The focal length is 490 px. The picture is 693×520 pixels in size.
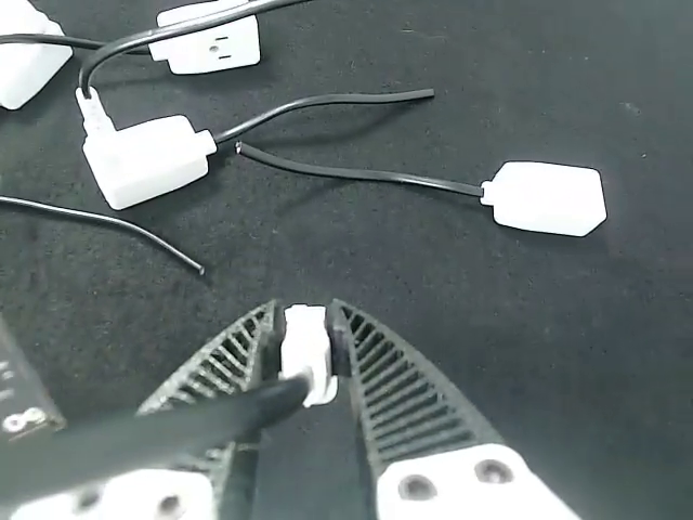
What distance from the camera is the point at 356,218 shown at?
0.786 feet

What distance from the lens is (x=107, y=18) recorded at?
28.3 centimetres

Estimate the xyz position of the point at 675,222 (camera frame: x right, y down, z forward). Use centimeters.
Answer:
(17.1, -1.5, 25.2)

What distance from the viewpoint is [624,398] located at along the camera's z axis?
0.21 m

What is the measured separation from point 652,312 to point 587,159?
86mm

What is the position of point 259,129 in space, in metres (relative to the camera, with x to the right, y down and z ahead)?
(-0.043, -0.064, 0.258)

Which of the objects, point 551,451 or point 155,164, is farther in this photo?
point 155,164

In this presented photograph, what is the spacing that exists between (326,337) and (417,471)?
51 millimetres

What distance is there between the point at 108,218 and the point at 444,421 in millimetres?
192

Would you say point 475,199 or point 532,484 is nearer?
point 532,484

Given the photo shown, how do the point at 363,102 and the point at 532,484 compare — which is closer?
the point at 532,484

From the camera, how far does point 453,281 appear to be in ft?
0.75

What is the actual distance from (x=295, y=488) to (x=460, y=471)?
5.10 inches

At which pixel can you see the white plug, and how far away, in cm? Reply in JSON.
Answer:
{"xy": [303, 350], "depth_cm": 11.9}

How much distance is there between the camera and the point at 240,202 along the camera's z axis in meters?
0.24

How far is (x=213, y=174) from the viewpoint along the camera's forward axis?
0.801 feet

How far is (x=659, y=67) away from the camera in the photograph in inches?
11.77

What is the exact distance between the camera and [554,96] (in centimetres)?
28.2
